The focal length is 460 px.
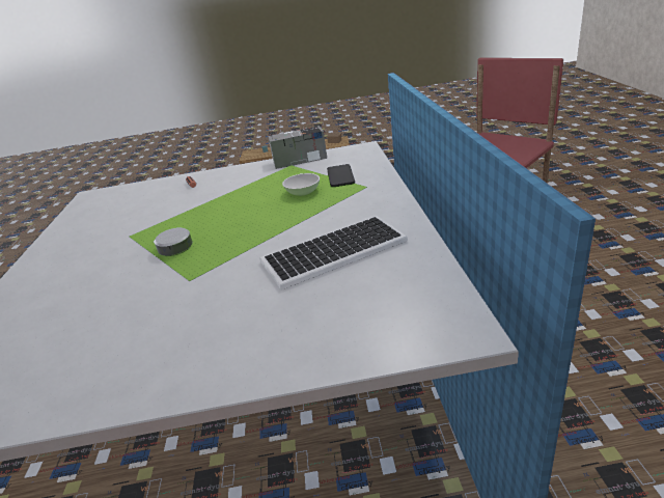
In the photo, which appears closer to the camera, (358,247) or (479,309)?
(479,309)

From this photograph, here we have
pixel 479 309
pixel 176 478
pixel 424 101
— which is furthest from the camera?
pixel 176 478

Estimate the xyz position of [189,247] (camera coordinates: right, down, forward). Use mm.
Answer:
(-345, -4, 1119)

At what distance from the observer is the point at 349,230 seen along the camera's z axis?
1059 mm

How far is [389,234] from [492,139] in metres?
1.701

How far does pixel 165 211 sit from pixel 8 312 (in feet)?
1.580

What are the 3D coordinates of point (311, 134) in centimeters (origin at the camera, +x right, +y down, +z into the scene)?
(-6.5, -37.0, 149.4)

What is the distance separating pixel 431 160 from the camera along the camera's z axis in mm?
1205

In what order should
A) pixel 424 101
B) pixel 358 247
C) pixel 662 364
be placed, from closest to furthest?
pixel 358 247 → pixel 424 101 → pixel 662 364

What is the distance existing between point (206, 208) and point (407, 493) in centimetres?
101.4

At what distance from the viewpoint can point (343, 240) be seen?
102.6cm

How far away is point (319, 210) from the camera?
1210 millimetres

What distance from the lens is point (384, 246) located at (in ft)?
3.258

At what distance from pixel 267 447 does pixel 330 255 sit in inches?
35.35

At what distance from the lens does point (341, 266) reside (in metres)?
0.964

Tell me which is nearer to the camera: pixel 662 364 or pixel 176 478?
pixel 176 478

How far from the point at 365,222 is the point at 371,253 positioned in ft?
0.396

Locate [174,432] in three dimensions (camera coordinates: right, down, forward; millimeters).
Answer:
(-565, 658, 1663)

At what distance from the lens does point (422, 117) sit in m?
1.211

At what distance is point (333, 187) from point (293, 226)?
234mm

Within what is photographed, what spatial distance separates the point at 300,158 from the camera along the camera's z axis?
59.97 inches

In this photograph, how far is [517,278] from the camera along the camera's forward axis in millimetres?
805
